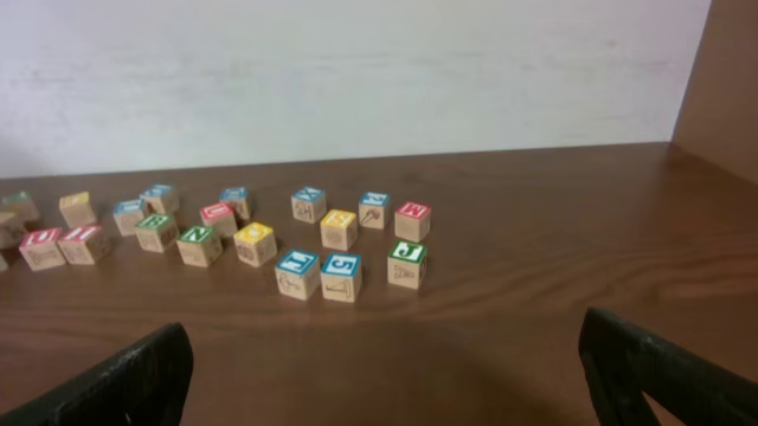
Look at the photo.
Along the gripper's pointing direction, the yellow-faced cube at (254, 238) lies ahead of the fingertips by 0.261 metres.
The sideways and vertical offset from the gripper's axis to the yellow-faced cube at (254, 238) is 0.121 metres to the left and 0.111 metres down.
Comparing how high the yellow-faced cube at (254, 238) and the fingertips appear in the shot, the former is higher.
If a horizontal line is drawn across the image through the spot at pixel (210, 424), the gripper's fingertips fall above it.
